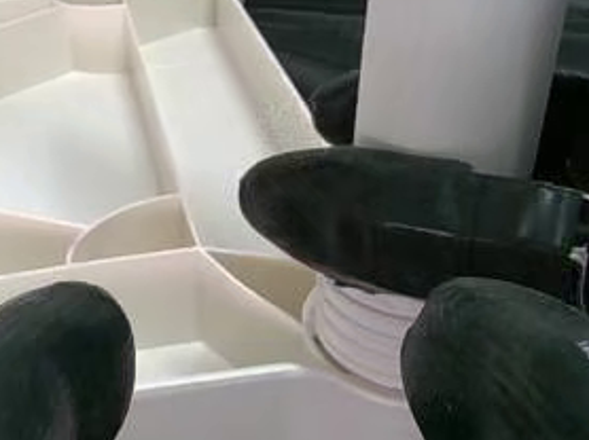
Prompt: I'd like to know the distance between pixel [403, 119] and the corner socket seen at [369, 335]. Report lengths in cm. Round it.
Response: approx. 5 centimeters

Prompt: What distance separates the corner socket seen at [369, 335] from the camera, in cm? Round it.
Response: approx. 18 centimeters

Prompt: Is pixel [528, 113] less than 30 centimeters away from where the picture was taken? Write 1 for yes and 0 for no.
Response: 1

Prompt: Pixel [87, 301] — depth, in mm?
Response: approx. 97 millimeters

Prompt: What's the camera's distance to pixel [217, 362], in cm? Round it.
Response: approx. 22 centimeters

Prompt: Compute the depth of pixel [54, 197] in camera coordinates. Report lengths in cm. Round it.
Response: approx. 29 centimeters

